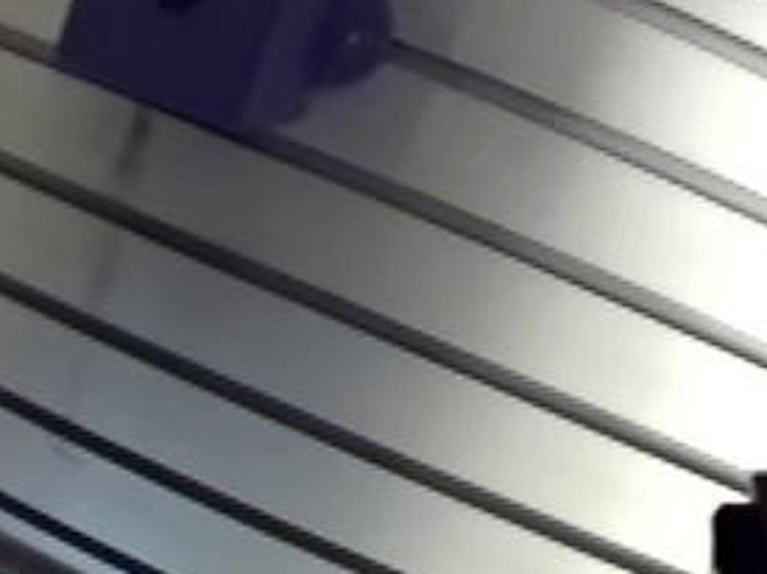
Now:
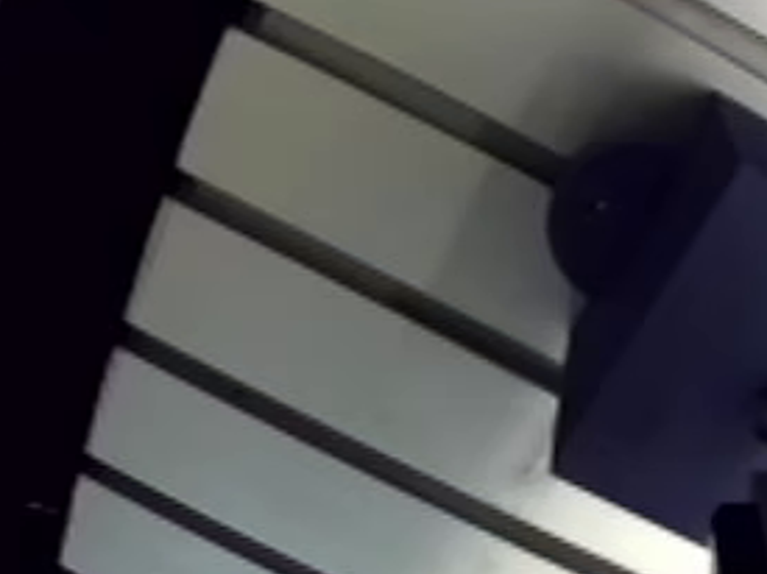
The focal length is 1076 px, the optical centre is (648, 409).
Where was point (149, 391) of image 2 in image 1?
out of view
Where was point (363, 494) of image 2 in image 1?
[34, 204]
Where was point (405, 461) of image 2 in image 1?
[56, 170]
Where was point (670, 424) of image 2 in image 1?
[113, 6]
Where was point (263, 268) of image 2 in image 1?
out of view
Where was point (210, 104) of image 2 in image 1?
out of view
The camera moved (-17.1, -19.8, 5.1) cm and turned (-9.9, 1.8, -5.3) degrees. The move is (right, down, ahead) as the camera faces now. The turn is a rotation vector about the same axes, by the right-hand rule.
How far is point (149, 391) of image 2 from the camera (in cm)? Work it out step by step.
In image 1: out of view, so can't triangulate
Depth ≈ 28.8 cm
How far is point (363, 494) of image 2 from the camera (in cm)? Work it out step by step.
In image 1: (34, 204)
Lens distortion: too large to triangulate
Depth ≈ 30.4 cm
